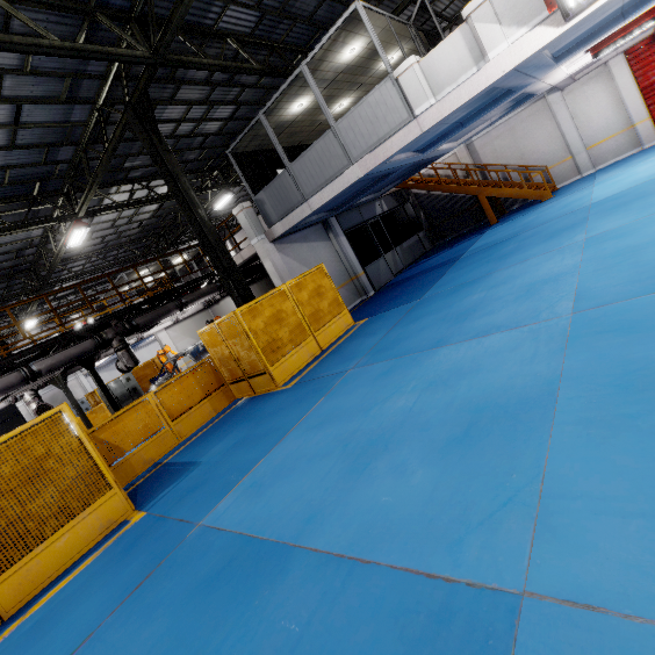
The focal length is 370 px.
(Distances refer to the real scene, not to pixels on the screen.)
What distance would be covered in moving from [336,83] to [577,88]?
1133 centimetres

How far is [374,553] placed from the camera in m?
3.00

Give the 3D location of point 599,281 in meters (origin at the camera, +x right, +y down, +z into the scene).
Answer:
(3.99, -0.69, 5.64)

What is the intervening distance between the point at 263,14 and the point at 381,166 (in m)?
5.46

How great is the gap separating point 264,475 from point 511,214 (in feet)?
56.9

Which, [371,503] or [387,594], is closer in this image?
[387,594]

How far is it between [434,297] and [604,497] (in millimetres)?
7730

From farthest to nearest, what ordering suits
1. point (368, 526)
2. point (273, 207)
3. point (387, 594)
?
point (273, 207) > point (368, 526) > point (387, 594)

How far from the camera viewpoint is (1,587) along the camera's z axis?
16.9 ft

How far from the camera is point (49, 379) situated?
45.0ft

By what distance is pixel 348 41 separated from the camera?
32.3 ft

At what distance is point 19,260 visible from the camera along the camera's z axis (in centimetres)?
1662

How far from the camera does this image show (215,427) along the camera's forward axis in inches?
352

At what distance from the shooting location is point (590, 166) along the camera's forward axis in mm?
16767

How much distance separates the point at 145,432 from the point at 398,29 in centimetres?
1312

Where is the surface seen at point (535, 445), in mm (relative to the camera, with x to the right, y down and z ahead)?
(1734, 980, 3227)

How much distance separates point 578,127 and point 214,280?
56.6 ft

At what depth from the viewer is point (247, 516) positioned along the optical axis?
14.6ft

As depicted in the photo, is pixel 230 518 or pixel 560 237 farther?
pixel 560 237

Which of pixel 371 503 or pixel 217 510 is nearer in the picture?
pixel 371 503

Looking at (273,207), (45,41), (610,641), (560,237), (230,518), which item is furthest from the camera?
(273,207)

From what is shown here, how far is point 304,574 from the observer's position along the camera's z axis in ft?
10.4

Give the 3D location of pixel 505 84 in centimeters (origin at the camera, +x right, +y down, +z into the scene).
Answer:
(414, -569, 870)
